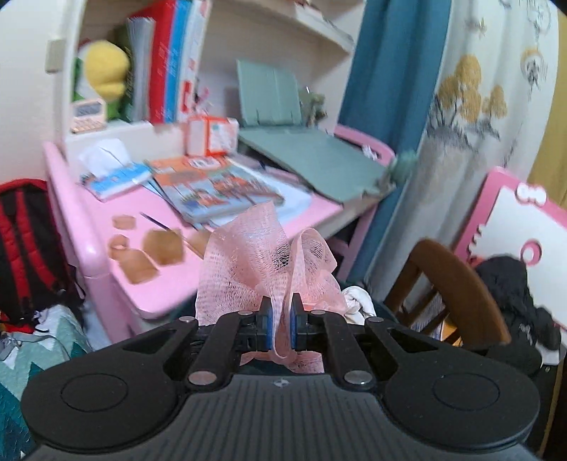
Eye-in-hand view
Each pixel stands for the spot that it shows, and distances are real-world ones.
d(point (235, 392), point (122, 423)): 0.028 m
camera depth of point (125, 386): 0.050 m
Euclidean distance point (125, 386) to point (280, 100): 0.961 m
distance point (441, 116) to point (337, 102): 0.493 m
farther from viewpoint point (235, 392) vs point (280, 100): point (280, 100)
point (122, 423) compared to point (337, 102), nearer: point (122, 423)
sensor-to-point (441, 116) distance: 0.882 m
